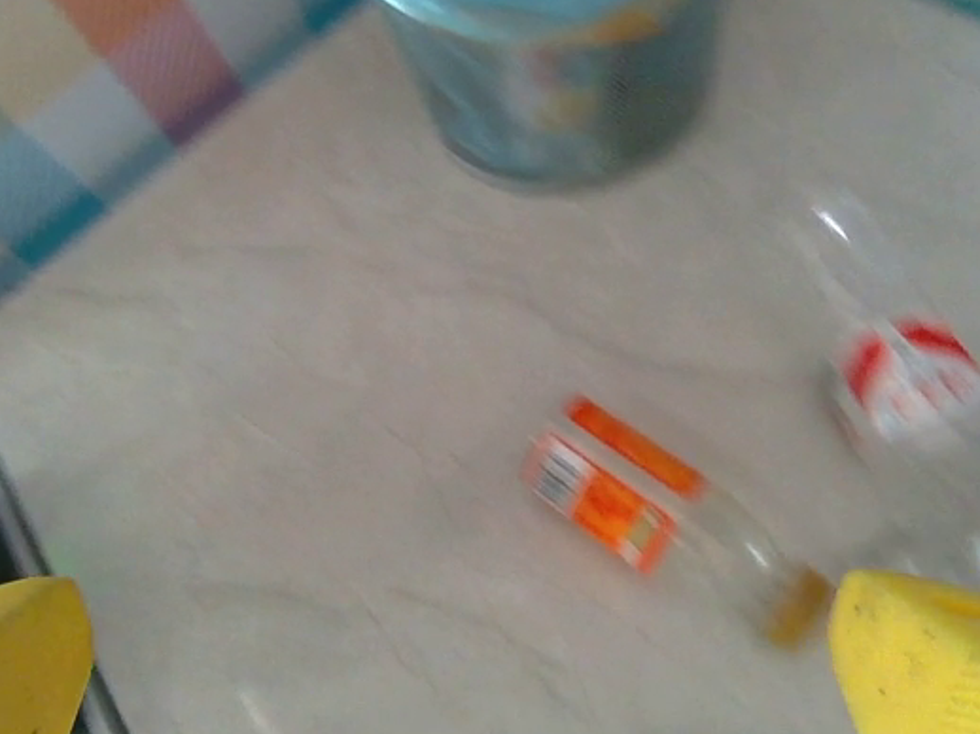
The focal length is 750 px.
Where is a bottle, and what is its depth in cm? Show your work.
Location: (595, 468)
Endpoints: (545, 430), (810, 626)
Size in the image = sqrt((810 - 545)**2 + (626 - 430)**2) = 330 px
Physical size ~ 14.7 cm
Depth = focal length * physical size / size in the image = 750 * 14.7 / 330 = 33.4 cm
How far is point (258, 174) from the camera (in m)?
0.610
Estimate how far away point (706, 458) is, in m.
0.414
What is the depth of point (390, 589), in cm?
42.7
